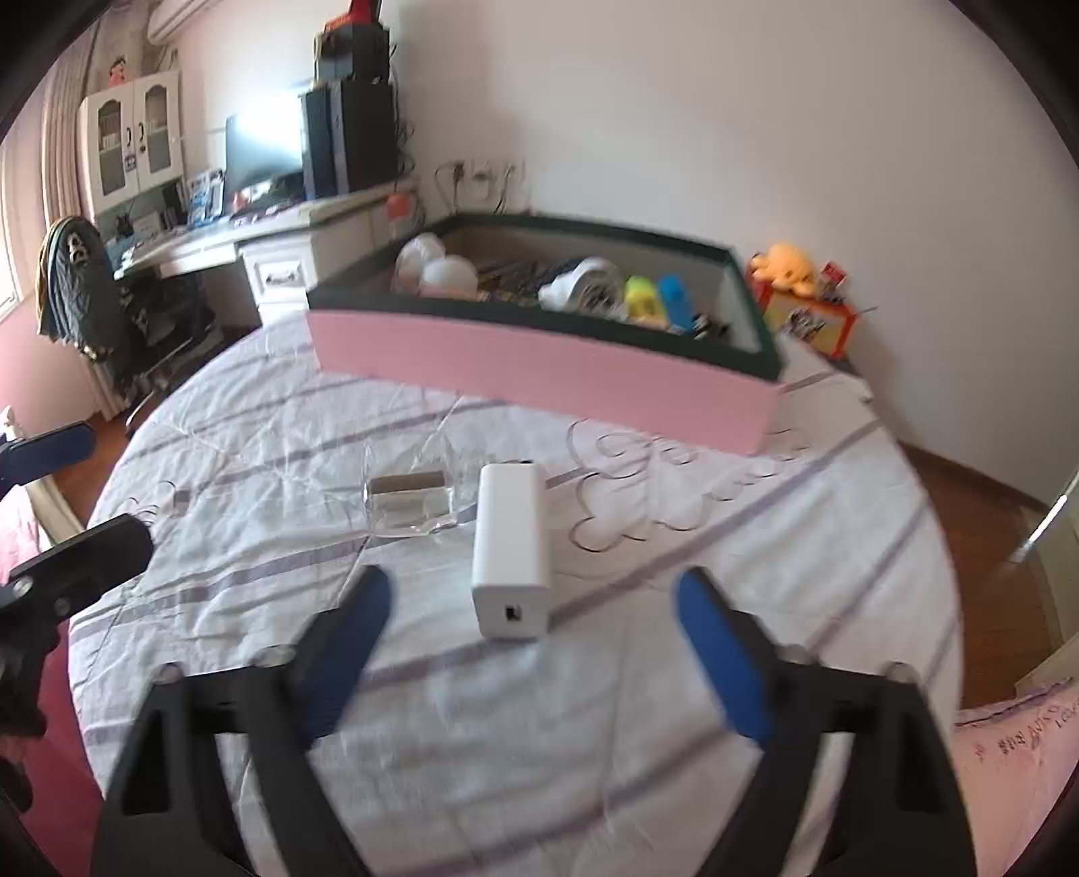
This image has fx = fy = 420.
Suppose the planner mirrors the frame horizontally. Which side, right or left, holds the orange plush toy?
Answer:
left
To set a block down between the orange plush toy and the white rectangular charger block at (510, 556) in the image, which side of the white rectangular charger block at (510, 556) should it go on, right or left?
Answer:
right
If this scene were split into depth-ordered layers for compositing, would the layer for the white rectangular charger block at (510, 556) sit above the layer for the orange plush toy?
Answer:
yes
